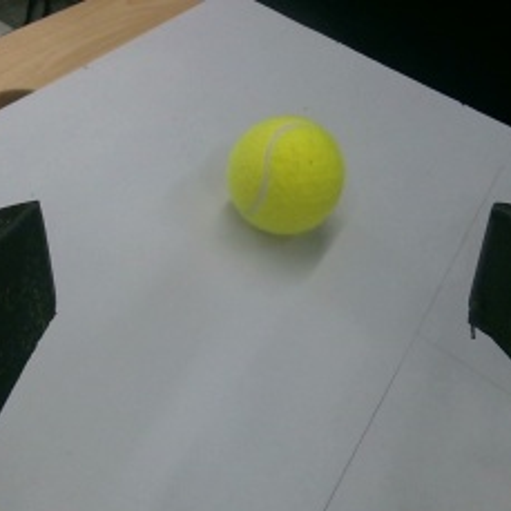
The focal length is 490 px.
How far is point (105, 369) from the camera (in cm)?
22.9
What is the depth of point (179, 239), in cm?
28.3
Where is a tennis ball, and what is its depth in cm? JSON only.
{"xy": [286, 161], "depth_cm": 24.9}
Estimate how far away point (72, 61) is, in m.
0.407
